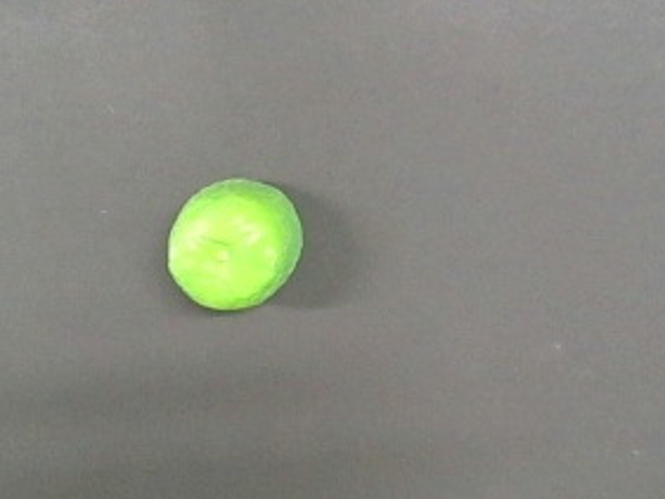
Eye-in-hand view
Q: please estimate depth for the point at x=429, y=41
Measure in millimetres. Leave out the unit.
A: 546
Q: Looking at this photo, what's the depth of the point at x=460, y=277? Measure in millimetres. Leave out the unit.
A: 567
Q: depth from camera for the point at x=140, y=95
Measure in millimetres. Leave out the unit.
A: 563
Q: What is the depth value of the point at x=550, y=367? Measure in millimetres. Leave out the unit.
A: 572
